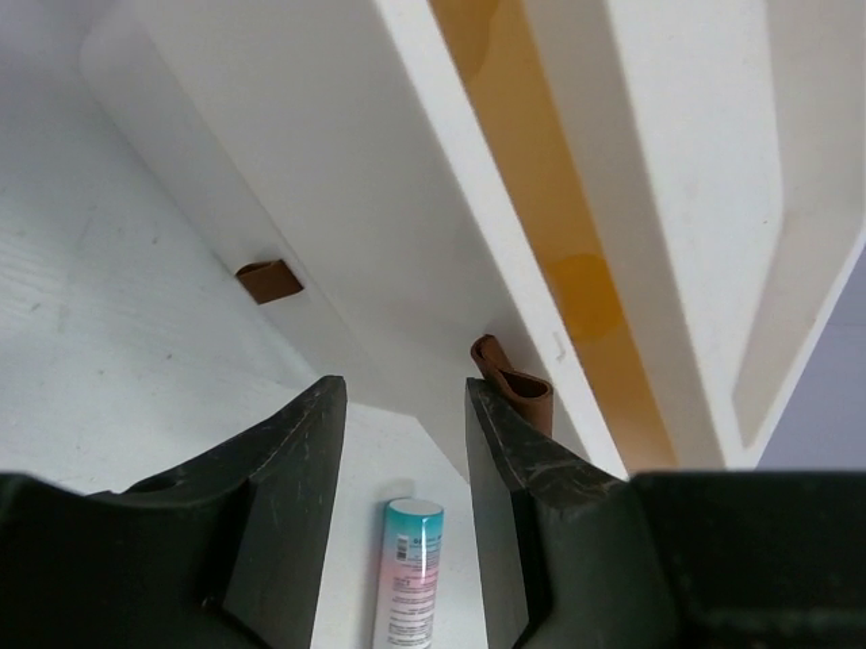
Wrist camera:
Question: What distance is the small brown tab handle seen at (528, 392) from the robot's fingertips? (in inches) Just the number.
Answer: 1.4

